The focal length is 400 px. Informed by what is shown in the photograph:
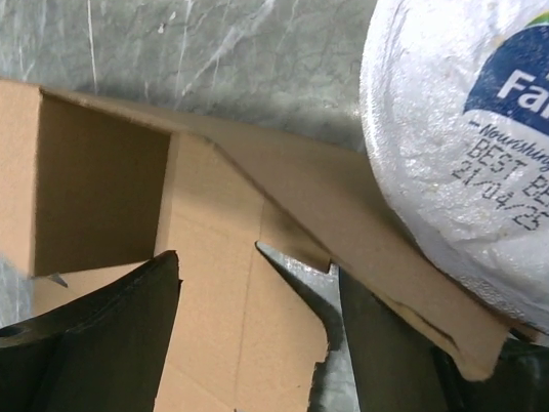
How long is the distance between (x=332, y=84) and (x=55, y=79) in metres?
0.22

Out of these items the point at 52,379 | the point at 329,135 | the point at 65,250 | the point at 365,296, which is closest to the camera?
the point at 52,379

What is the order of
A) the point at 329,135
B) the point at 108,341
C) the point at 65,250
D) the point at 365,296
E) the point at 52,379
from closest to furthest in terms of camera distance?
the point at 52,379 → the point at 108,341 → the point at 365,296 → the point at 329,135 → the point at 65,250

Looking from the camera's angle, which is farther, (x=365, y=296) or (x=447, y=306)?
(x=365, y=296)

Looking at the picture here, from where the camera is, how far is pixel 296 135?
156 millimetres

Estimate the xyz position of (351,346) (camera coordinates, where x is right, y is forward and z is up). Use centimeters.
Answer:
(2.4, 12.3, -4.3)

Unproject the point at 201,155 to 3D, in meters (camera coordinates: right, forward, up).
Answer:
(-0.035, 0.192, 0.024)

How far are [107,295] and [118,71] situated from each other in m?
0.17

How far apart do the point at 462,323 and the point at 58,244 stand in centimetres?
15.7

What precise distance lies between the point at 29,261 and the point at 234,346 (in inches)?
3.86

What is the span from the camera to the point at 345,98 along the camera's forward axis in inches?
5.67

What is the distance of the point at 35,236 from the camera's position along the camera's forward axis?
0.518 feet

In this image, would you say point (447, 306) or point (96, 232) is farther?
point (96, 232)

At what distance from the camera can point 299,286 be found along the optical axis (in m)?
0.17

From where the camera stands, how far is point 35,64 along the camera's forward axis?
296mm

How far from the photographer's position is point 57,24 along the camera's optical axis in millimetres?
267

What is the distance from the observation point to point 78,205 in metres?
0.17

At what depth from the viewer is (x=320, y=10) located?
146 millimetres

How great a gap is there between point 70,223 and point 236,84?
9.3 centimetres

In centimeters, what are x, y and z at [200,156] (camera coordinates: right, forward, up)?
(-3.5, 19.2, 2.4)

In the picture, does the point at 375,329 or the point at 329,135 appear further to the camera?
the point at 329,135

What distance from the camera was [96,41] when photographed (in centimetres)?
24.0

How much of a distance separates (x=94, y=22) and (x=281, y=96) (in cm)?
15.0
